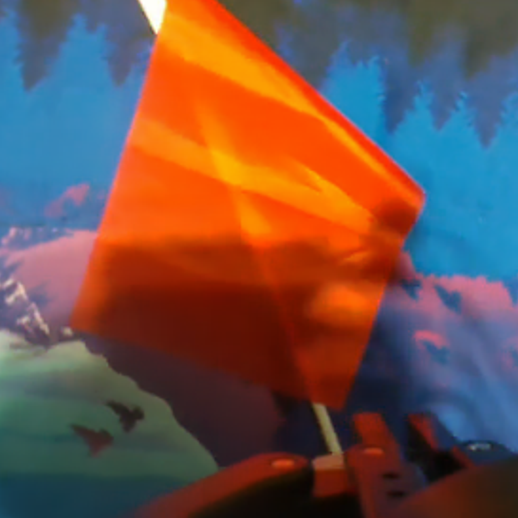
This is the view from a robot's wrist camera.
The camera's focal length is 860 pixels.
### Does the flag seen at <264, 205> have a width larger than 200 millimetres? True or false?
False.

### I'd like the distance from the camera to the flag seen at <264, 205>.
Its depth is about 0.409 metres.

